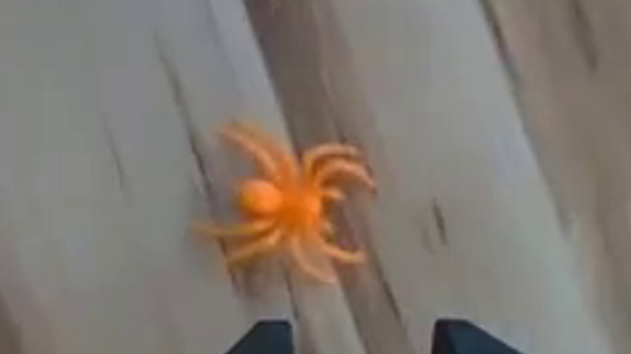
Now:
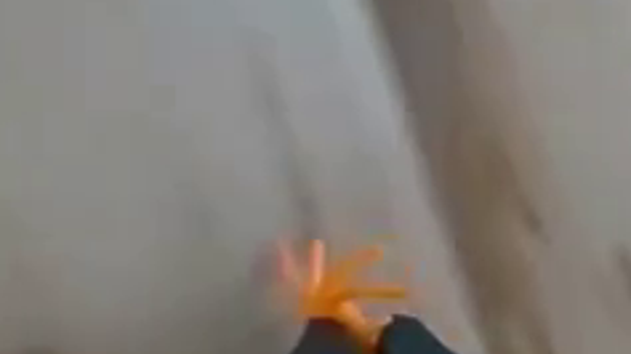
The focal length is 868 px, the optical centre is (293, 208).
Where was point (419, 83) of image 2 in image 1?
[288, 81]
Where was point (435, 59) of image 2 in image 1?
[300, 64]
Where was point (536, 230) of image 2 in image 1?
[373, 189]
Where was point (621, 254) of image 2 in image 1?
[432, 206]
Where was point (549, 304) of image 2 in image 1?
[383, 243]
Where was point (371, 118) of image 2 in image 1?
[253, 105]
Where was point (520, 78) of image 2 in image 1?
[360, 80]
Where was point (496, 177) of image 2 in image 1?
[344, 150]
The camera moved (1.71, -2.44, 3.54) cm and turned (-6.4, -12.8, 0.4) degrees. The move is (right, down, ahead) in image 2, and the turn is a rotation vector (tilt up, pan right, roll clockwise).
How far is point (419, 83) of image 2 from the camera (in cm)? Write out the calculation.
In image 1: (288, 81)
Lens distortion: small
Without the rotation = (288, 81) rotated by (6.4, 12.8, -0.4) degrees = (486, -26)
Shift in y = -26 - 83 = -109 px
Pixels from centre = -26 - 208 = -234 px
Depth = (focal length * move down - pixels from centre * move ahead) / shift = (868 * (-2.44) - (-234) * 3.54) / (-109) = (-2117.92 - (-828.36)) / (-109) = -1289.56 / (-109) = 11.8 cm
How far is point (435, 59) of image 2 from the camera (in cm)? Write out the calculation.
In image 1: (300, 64)
Lens distortion: small
Without the rotation = (300, 64) rotated by (6.4, 12.8, -0.4) degrees = (499, -45)
Shift in y = -45 - 59 = -104 px
Pixels from centre = -45 - 208 = -253 px
Depth = (focal length * move down - pixels from centre * move ahead) / shift = (868 * (-2.44) - (-253) * 3.54) / (-104) = (-2117.92 - (-895.62)) / (-104) = -1222.3 / (-104) = 11.8 cm
